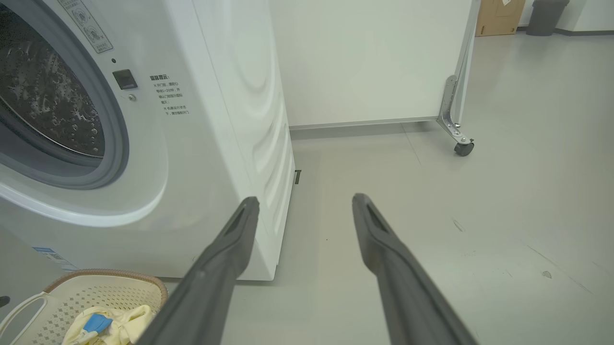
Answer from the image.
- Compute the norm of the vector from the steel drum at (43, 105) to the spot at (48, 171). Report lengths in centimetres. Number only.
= 11.8
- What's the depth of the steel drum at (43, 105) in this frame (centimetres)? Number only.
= 34.1
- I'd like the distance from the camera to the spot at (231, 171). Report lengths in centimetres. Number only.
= 33.0
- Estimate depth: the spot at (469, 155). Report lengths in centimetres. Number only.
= 82.2
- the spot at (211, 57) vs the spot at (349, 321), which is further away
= spot at (349, 321)
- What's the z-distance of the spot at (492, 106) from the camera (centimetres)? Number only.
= 108.6
